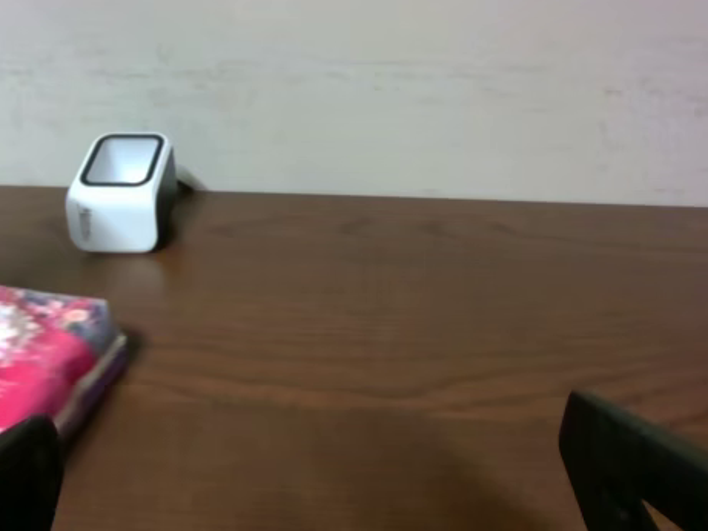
> Looking at this photo, is the spot at x=341, y=343 or the spot at x=421, y=211 farther from where the picture was taken?
the spot at x=421, y=211
> Estimate the true distance between the spot at x=261, y=65 and the spot at x=341, y=343.
about 334 millimeters
> Estimate how far from the lens the spot at x=11, y=39 is.
about 516 millimeters
> Compute the depth of the spot at x=687, y=303 in camera coordinates.
about 452 millimeters
> What's the range from the camera to the spot at x=261, y=65?
about 537 millimeters
